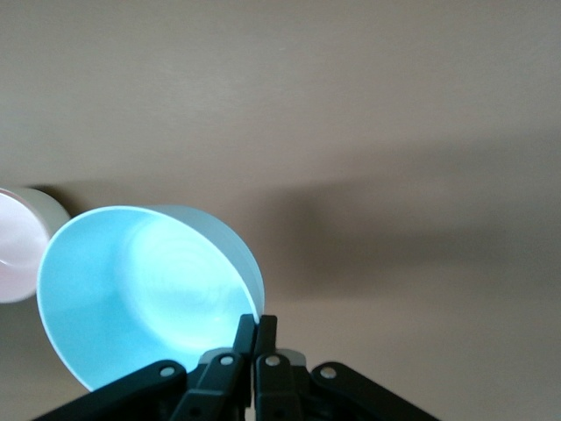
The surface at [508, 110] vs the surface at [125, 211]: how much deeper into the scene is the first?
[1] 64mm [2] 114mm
2

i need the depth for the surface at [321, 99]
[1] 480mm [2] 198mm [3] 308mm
3

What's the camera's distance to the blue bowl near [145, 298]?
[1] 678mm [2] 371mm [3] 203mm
3

